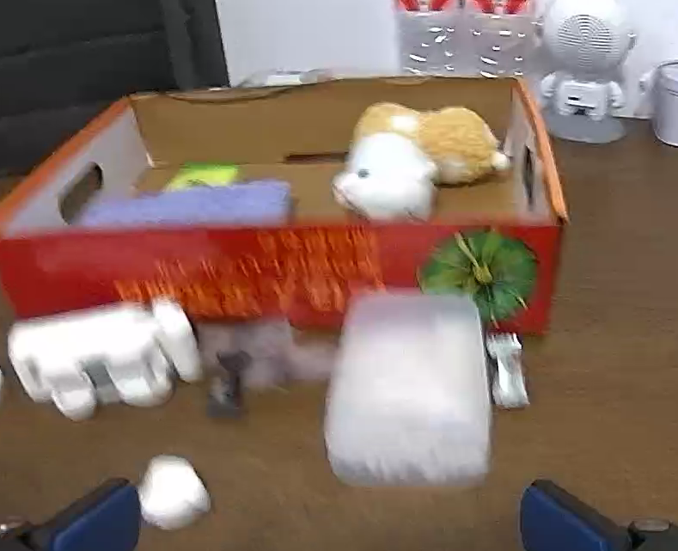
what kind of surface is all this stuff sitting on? It's sitting on a brown wood-look tabletop.
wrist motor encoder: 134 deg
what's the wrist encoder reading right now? 134 deg
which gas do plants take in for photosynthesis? Carbon dioxide
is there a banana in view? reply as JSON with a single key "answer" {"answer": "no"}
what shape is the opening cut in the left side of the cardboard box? It's an elongated oval.
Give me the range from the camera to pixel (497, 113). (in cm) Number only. 47.0
